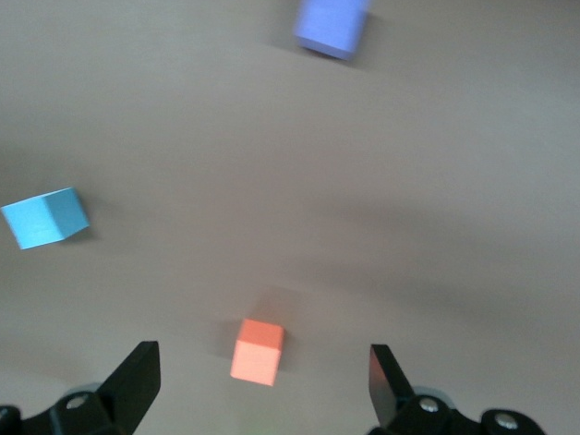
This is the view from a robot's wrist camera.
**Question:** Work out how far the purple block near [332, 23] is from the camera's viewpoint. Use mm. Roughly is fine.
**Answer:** Approximately 373 millimetres

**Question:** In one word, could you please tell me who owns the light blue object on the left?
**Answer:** Unknown

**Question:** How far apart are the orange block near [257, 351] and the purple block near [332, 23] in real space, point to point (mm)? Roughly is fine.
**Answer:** Approximately 419 millimetres

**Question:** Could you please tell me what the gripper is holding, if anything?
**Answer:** The gripper is not holding anything.

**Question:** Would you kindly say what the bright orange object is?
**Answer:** It is a small block.

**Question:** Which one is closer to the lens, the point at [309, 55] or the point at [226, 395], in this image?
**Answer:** The point at [309, 55]

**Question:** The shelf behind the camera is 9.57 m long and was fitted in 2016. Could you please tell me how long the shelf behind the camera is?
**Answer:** The shelf is 9.57 m long.

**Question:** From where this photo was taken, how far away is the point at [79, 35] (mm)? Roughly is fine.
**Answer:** Approximately 446 millimetres

